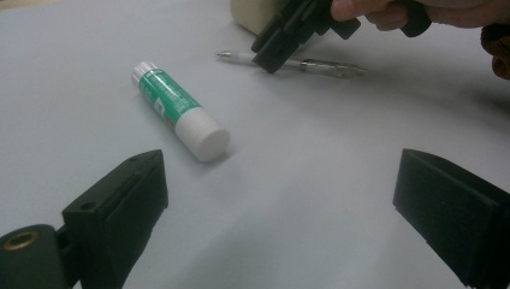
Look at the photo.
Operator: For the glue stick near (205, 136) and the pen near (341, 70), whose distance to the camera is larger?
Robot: pen
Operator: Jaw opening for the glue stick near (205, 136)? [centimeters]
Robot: 2.3
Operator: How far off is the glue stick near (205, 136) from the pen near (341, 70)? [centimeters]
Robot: 16.8
